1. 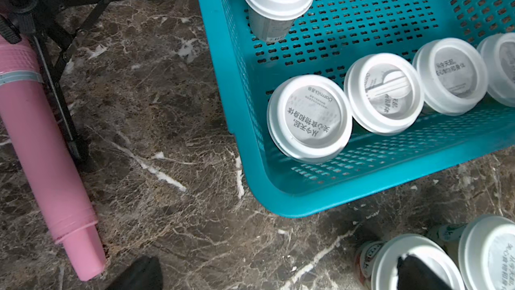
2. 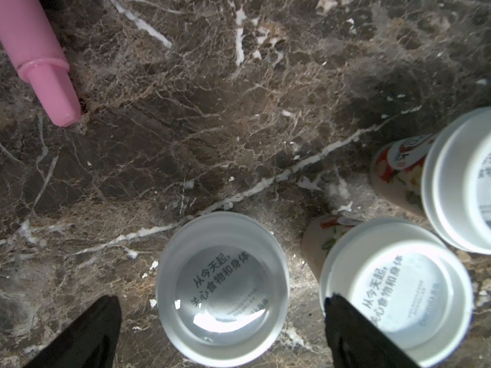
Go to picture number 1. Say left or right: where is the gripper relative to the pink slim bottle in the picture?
Right.

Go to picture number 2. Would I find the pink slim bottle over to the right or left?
Left.

